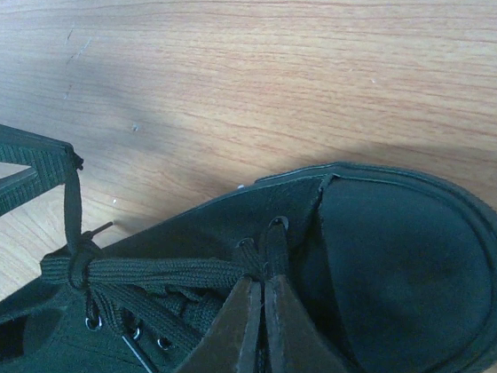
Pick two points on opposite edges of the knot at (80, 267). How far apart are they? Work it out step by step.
True span ~ 2.2 cm
Endpoints: (72, 289), (91, 240)
Apparent span = sqrt((91 - 72)**2 + (289 - 240)**2) = 53 px
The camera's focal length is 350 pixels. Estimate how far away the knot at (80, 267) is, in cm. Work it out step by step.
Depth = focal length * true span / apparent span = 350 * 2.2 / 53 = 14.5 cm
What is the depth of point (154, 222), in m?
0.206
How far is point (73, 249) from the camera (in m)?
0.152
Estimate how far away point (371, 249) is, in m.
0.107
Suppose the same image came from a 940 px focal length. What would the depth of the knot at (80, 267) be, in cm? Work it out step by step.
Depth = focal length * true span / apparent span = 940 * 2.2 / 53 = 39.0 cm
